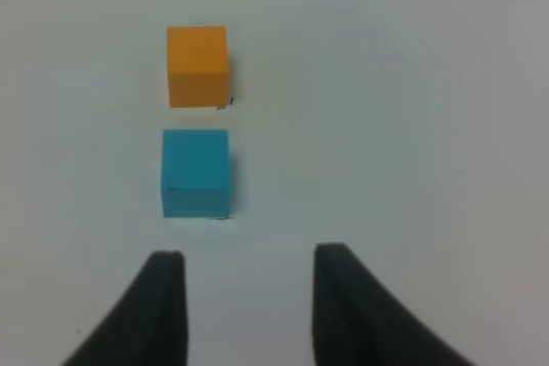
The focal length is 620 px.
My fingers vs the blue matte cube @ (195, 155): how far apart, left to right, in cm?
Looks like 1.2 cm left.

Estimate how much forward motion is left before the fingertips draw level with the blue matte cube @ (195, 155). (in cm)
Close to 23.7 cm.

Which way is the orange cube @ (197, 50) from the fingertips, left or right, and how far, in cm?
Something like 1.1 cm left.

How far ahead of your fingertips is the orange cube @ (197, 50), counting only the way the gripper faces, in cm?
I'd say 30.6 cm.

